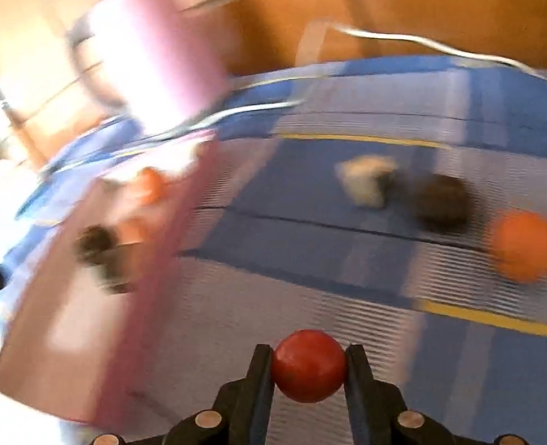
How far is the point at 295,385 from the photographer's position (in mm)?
101

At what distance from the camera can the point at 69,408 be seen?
0.19 meters

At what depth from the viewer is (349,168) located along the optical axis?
9.07 inches

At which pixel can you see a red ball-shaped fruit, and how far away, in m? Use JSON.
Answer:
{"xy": [308, 366], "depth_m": 0.100}

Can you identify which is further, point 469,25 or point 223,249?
point 469,25

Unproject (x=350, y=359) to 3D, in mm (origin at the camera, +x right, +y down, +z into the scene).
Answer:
(24, 44, 101)

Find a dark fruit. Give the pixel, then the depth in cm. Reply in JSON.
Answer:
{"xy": [442, 203], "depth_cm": 18.7}

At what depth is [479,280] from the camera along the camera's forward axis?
16.3 centimetres

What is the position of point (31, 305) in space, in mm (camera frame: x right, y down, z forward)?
(-257, 76, 285)

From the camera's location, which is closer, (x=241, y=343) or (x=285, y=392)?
(x=285, y=392)

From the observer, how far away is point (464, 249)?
0.595ft

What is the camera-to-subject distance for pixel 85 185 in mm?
530

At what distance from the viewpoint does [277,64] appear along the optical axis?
0.54 meters

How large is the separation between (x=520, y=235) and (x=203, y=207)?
247 mm

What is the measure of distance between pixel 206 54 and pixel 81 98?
691 mm

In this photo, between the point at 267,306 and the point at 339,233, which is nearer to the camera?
the point at 267,306

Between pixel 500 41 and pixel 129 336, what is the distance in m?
0.52

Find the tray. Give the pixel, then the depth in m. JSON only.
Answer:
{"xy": [161, 265], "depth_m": 0.237}

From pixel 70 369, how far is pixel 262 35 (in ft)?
1.75

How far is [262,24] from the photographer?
0.50m

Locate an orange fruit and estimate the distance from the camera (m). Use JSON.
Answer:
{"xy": [522, 244], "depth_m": 0.135}
